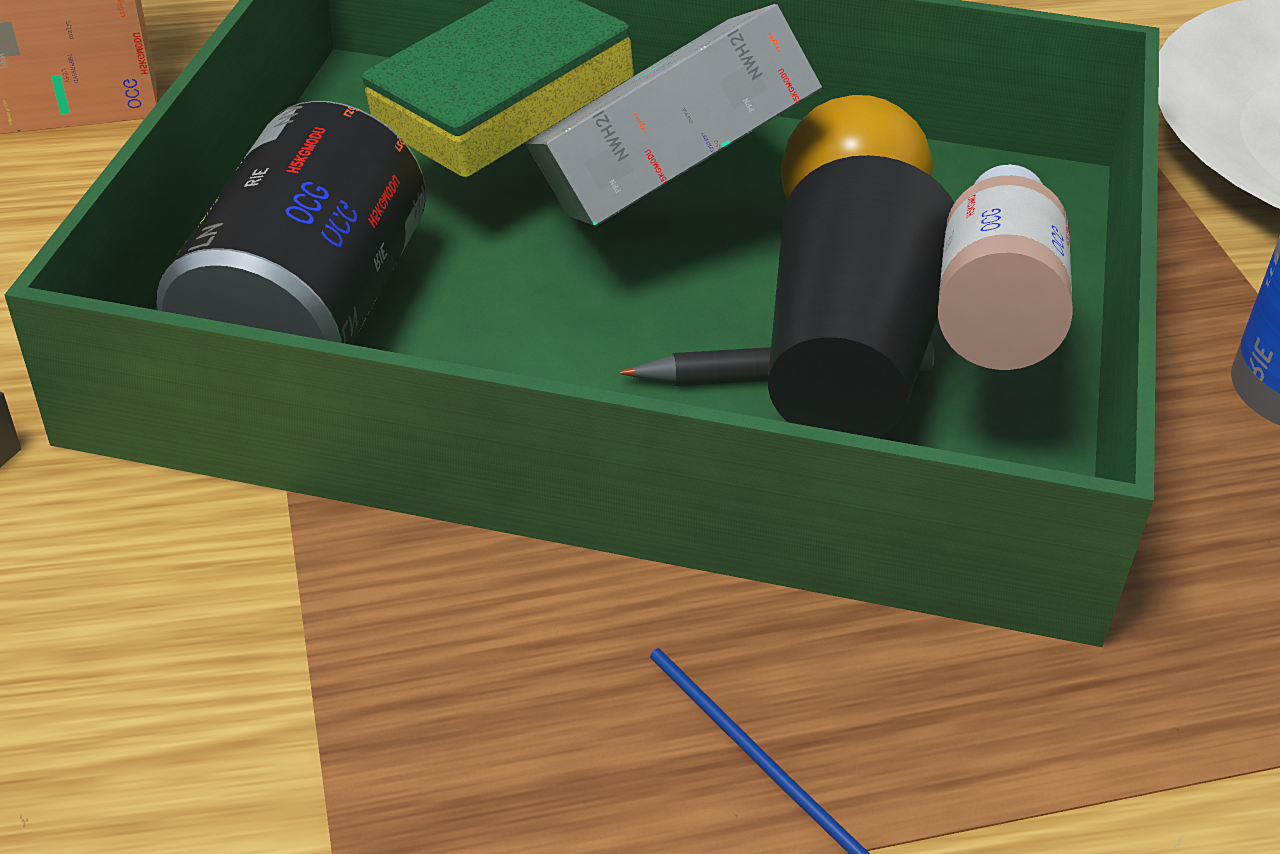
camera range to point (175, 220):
706 mm
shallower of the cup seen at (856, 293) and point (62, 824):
point (62, 824)
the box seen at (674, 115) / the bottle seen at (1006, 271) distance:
159 mm
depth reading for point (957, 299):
593 mm
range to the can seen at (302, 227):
629 mm
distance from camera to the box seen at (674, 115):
669 mm
